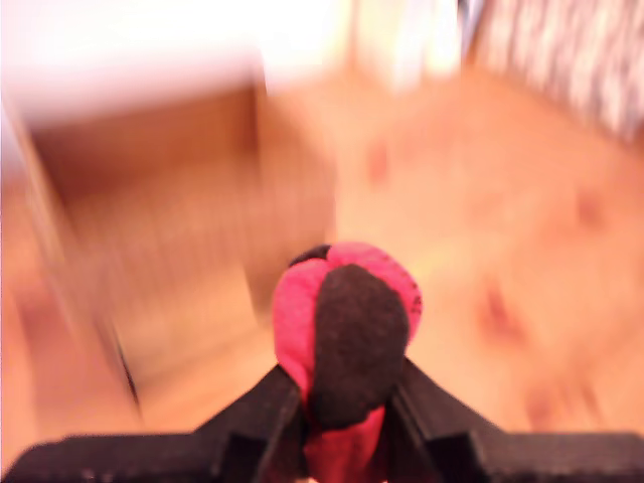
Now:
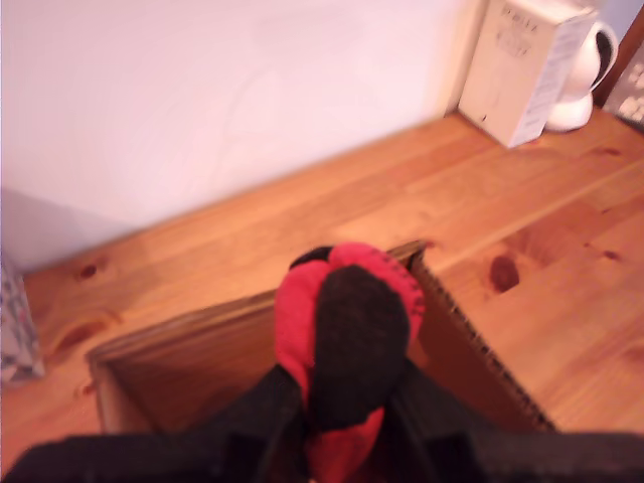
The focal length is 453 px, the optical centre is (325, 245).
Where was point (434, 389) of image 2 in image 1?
on the gripper
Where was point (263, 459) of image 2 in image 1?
on the gripper
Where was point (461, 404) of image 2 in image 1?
on the gripper
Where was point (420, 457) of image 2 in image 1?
on the gripper
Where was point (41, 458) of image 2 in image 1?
on the gripper
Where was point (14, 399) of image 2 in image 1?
out of view
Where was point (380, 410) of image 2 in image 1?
on the gripper
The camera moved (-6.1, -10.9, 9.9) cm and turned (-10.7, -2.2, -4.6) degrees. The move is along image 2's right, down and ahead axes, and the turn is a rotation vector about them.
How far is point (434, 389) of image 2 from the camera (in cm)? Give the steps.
Same point in image 1: it moves with the camera, so can't triangulate
Depth ≈ 9.3 cm
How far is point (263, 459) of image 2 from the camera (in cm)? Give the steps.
Same point in image 1: it moves with the camera, so can't triangulate
Depth ≈ 6.8 cm
